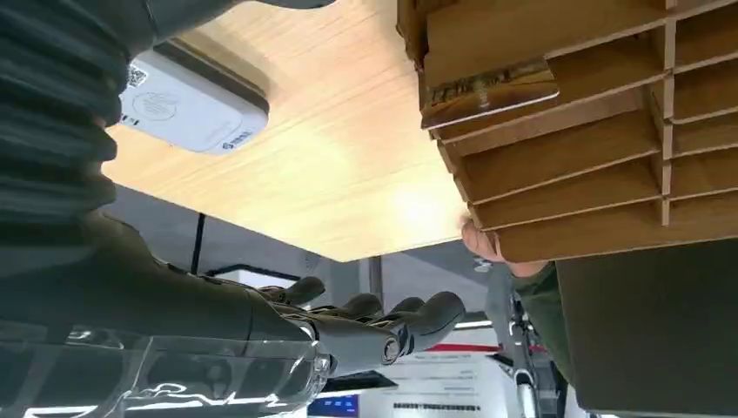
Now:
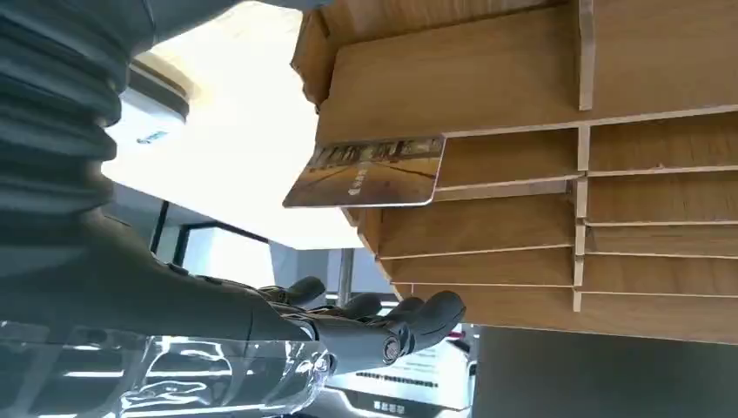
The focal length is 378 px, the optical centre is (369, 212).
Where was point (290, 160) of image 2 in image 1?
[349, 155]
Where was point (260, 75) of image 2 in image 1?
[336, 65]
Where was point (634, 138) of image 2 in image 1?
[711, 33]
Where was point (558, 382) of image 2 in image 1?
[651, 307]
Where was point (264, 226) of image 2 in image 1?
[312, 238]
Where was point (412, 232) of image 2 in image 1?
[501, 174]
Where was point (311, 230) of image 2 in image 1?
[359, 235]
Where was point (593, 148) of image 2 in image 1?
[678, 44]
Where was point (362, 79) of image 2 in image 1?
[456, 32]
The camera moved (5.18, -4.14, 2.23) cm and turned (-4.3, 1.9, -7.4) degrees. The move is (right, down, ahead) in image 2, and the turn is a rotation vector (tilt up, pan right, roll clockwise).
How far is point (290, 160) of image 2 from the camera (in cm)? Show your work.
Match in image 1: (349, 155)
Lens distortion: small
Without the rotation = (349, 155) rotated by (4.3, -1.9, 7.4) degrees = (346, 123)
Shift in x = 346 - 290 = 56 px
Pixels from centre = 346 - 369 = -23 px
Depth = (focal length × move right - pixels from centre × move ahead) / shift = (378 × 5.18 - (-23) × 2.23) / 56 = (1958.04 - (-51.29)) / 56 = 2009.33 / 56 = 35.9 cm
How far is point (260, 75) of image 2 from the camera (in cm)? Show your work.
Match in image 1: (336, 65)
Lens distortion: small
Without the rotation = (336, 65) rotated by (4.3, -1.9, 7.4) degrees = (344, 27)
Shift in x = 344 - 260 = 84 px
Pixels from centre = 344 - 369 = -25 px
Depth = (focal length × move right - pixels from centre × move ahead) / shift = (378 × 5.18 - (-25) × 2.23) / 84 = (1958.04 - (-55.75)) / 84 = 2013.79 / 84 = 24.0 cm
